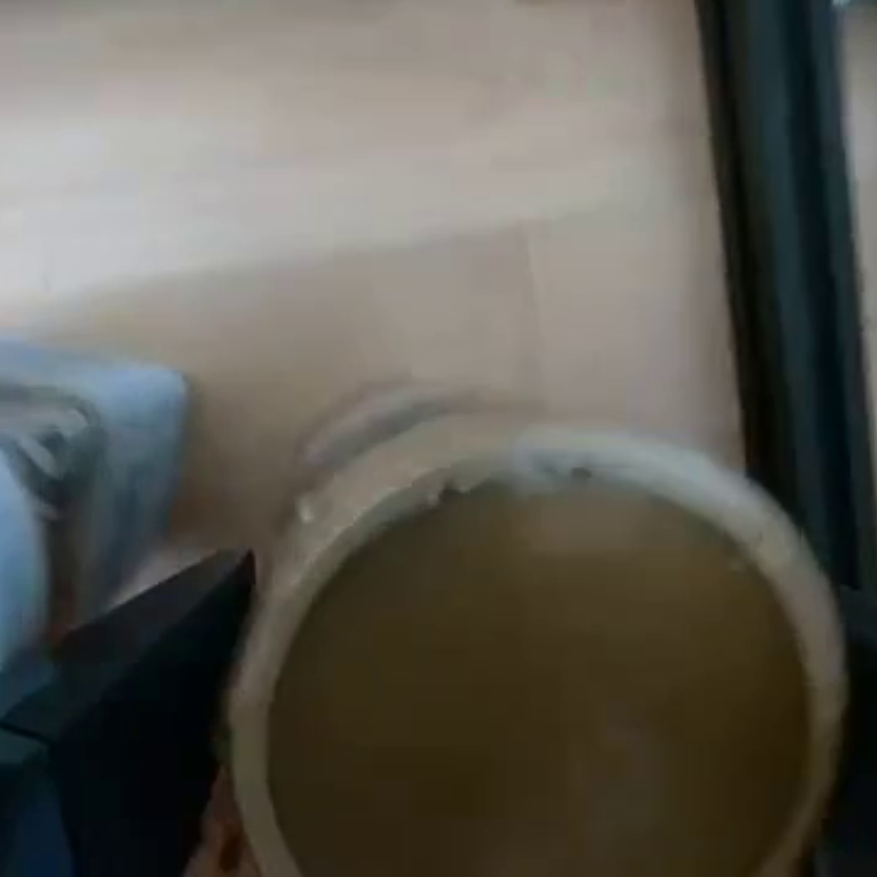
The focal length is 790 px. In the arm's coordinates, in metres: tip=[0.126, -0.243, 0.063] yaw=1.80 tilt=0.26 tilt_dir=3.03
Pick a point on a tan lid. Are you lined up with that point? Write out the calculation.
Tan lid: pixel (546, 658)
Spot straight below the gripper: (493, 574)
Error right in the image ≈ -0.001 m
Error up in the image ≈ 0.001 m
Image right, in the arm's axes = (cos(yaw), sin(yaw)) = (cos(1.80), sin(1.80)) = (-0.227, 0.974)
Image up, in the arm's axes = (-sin(yaw), cos(yaw)) = (-0.974, -0.227)
Move = error right · image right + error up · image up = -0.001 · (-0.227, 0.974) + 0.001 · (-0.974, -0.227) = (-0.001, -0.001) m
Goal = tip + move = (0.126, -0.243) + (-0.001, -0.001) = (0.125, -0.244) m
Distance to move = √((-0.001)² + (-0.001)²) = 0.001 m
Lined up (within 0.02 m)? 0.001 < 0.02, so yes
